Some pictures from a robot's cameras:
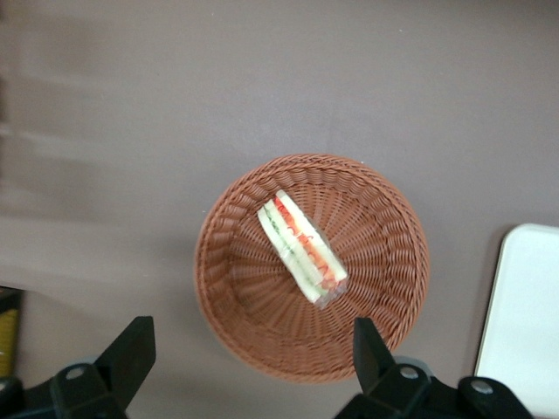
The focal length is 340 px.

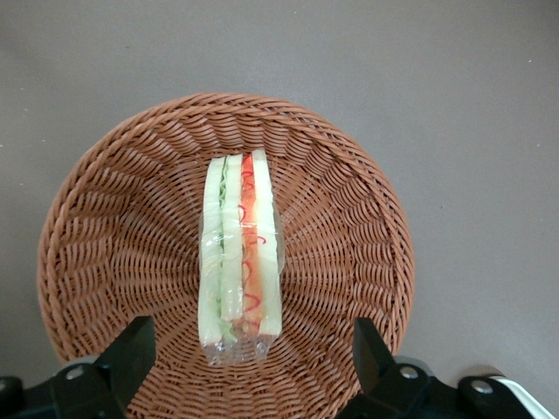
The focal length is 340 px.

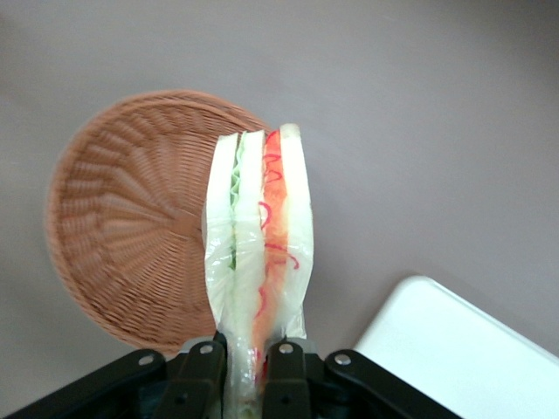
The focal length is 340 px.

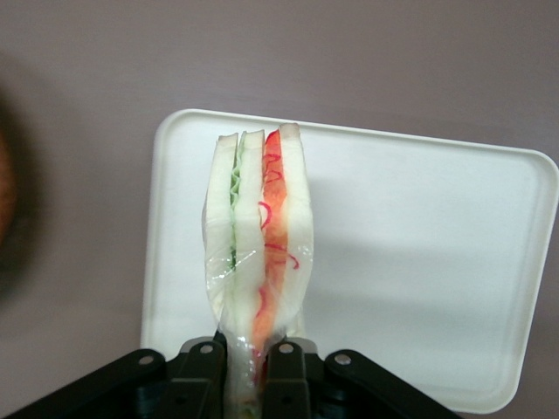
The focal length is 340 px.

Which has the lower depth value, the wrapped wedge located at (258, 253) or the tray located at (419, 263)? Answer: The wrapped wedge located at (258, 253) and the tray located at (419, 263) differ in depth, and the closer of them is the wrapped wedge.
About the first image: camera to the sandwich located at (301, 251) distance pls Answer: Along the camera's viewing axis, the sandwich located at (301, 251) is 371 millimeters out.
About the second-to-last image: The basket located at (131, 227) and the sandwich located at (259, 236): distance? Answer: A string stretched from the basket located at (131, 227) to the sandwich located at (259, 236) would measure 328 millimeters.
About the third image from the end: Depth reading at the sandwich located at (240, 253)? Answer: The estimated depth of the sandwich located at (240, 253) from the camera is 212 millimeters.
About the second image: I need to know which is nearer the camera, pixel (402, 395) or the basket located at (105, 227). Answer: Looking at pixel (402, 395) and the basket located at (105, 227), what sits nearer the lens is pixel (402, 395).
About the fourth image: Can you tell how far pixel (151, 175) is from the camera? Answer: From where the picture was taken, pixel (151, 175) is about 331 millimeters away.
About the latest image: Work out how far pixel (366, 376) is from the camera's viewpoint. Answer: The depth of pixel (366, 376) is 100 millimeters.
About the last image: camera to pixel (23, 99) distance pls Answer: The camera is separated from pixel (23, 99) by 324 millimeters.
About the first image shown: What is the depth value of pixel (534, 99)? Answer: The distance from the camera to pixel (534, 99) comes out to 456 millimeters.
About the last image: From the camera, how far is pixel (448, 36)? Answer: The picture puts pixel (448, 36) at a depth of 311 millimeters.
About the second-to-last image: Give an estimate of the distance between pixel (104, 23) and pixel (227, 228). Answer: Pixel (104, 23) and pixel (227, 228) are 399 millimeters apart.
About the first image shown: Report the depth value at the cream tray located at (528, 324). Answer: The z-distance from the camera to the cream tray located at (528, 324) is 478 millimeters.
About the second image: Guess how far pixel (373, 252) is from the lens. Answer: The range from the camera to pixel (373, 252) is 289 millimeters.
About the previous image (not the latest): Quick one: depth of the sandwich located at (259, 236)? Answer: The sandwich located at (259, 236) sits 134 millimeters from the camera.
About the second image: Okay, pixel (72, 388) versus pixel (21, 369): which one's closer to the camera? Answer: Of the two, pixel (72, 388) and pixel (21, 369), the one nearest the camera is pixel (72, 388).
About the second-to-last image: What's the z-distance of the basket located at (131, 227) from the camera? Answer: The picture puts the basket located at (131, 227) at a depth of 411 millimeters.
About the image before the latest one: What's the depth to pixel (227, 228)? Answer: Judging by eye, pixel (227, 228) is 137 millimeters from the camera.
